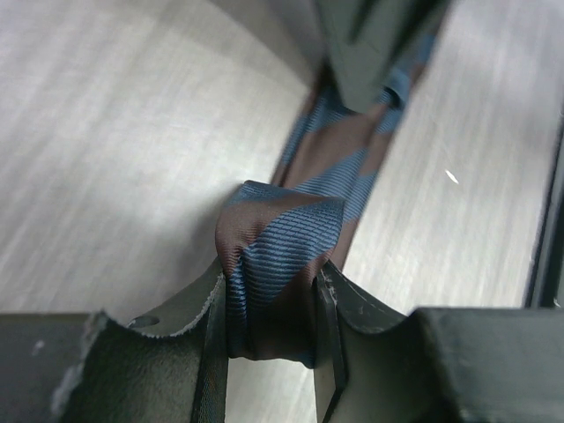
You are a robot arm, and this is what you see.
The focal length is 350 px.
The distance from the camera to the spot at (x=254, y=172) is 16.2 centimeters.
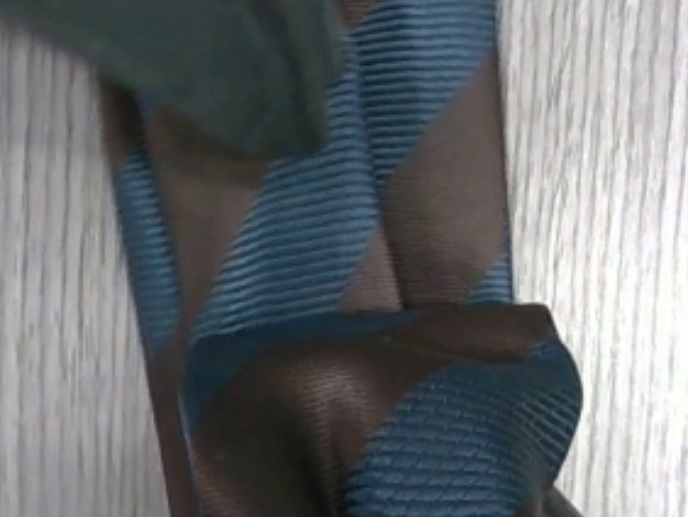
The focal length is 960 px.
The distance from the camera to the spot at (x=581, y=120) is 15.2 centimeters.
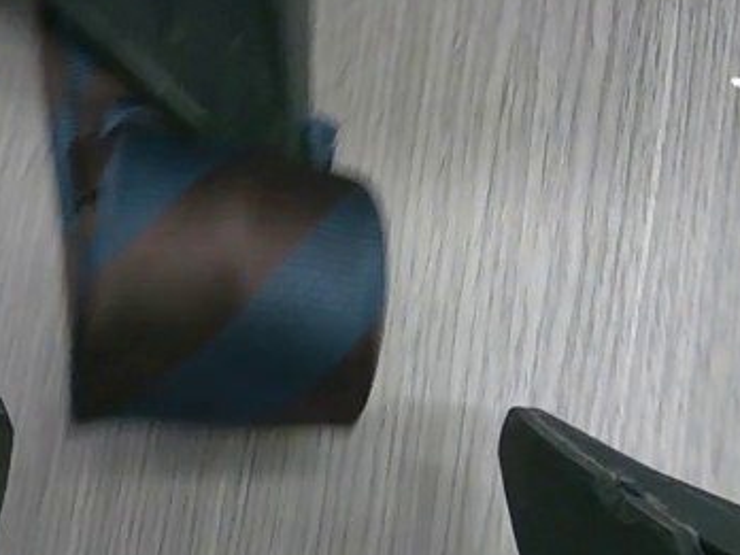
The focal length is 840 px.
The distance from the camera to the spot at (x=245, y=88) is 16.0 centimeters.
